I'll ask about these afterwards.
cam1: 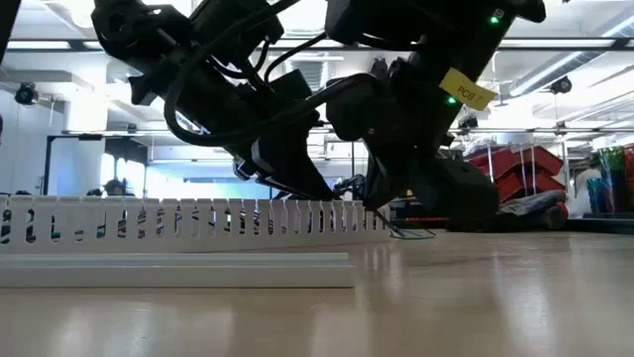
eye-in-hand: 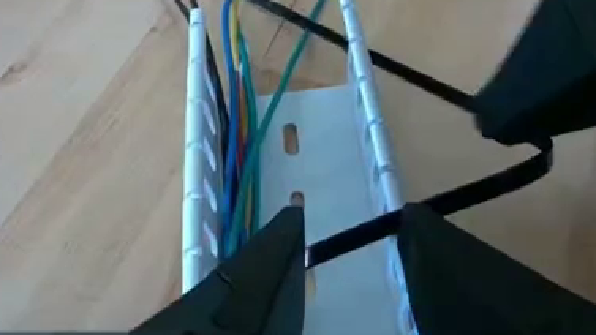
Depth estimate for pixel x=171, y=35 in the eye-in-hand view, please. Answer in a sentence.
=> In camera coordinates, pixel x=171, y=35 in the eye-in-hand view has a depth of 8.8 in.
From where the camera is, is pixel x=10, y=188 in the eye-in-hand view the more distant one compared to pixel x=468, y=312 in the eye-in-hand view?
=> yes
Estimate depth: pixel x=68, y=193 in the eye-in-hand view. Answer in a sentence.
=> The depth of pixel x=68, y=193 in the eye-in-hand view is 7.3 in.
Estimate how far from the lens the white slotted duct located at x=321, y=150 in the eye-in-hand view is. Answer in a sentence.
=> Along the camera's viewing axis, the white slotted duct located at x=321, y=150 in the eye-in-hand view is 7.4 in out.
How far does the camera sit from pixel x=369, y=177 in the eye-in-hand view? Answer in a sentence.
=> Along the camera's viewing axis, pixel x=369, y=177 in the eye-in-hand view is 6.8 in out.
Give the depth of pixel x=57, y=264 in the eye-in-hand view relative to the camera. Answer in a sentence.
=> By my estimate, pixel x=57, y=264 in the eye-in-hand view is 6.8 in from the camera.
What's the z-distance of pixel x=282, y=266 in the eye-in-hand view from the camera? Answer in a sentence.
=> The camera sees pixel x=282, y=266 in the eye-in-hand view at a depth of 3.0 in.
